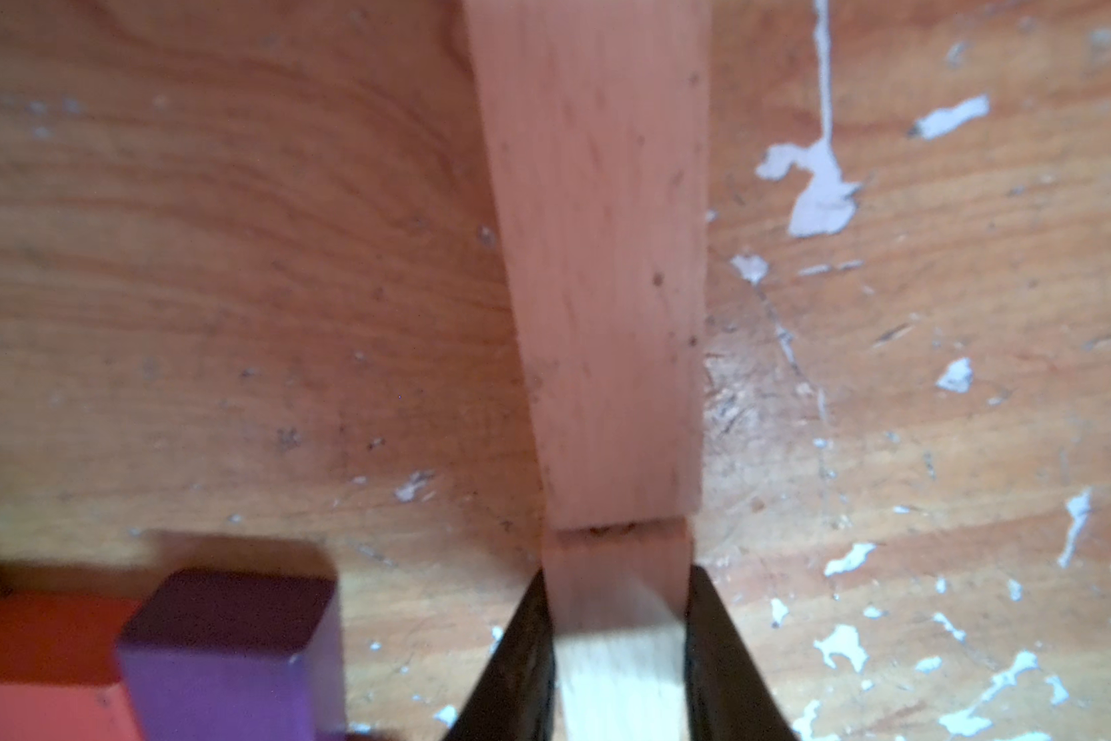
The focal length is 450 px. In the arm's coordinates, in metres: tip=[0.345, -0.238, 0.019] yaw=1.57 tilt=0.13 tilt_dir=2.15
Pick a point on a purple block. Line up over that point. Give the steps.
Purple block: at (228, 649)
Spot straight below the gripper: (619, 590)
Offset right in the image ~ -0.069 m
Offset up in the image ~ 0.008 m, after correcting for the viewing angle (in raw pixels, the point is below the landing spot)
Image right, in the arm's axes = (cos(yaw), sin(yaw)) = (cos(1.57), sin(1.57)) = (0.001, 1.000)
Image up, in the arm's axes = (-sin(yaw), cos(yaw)) = (-1.000, 0.001)
Move = offset right * image right + offset up * image up = -0.069 * (0.001, 1.000) + 0.008 * (-1.000, 0.001) = (-0.008, -0.069) m
Goal = tip + move = (0.345, -0.238) + (-0.008, -0.069) = (0.337, -0.307) m
Length of the move = sqrt((-0.008)**2 + (-0.069)**2) = 0.069 m
Already lined up (within 0.02 m)? 0.069 >= 0.02, so no
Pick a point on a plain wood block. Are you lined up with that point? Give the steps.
Plain wood block: at (619, 671)
Spot straight below the gripper: (619, 590)
Offset right in the image ~ -0.002 m
Offset up in the image ~ 0.001 m
Image right, in the arm's axes = (cos(yaw), sin(yaw)) = (cos(1.57), sin(1.57)) = (0.001, 1.000)
Image up, in the arm's axes = (-sin(yaw), cos(yaw)) = (-1.000, 0.001)
Move = offset right * image right + offset up * image up = -0.002 * (0.001, 1.000) + 0.001 * (-1.000, 0.001) = (-0.001, -0.002) m
Goal = tip + move = (0.345, -0.238) + (-0.001, -0.002) = (0.344, -0.240) m
Length of the move = sqrt((-0.001)**2 + (-0.002)**2) = 0.002 m
Lined up (within 0.02 m)? 0.002 < 0.02, so yes
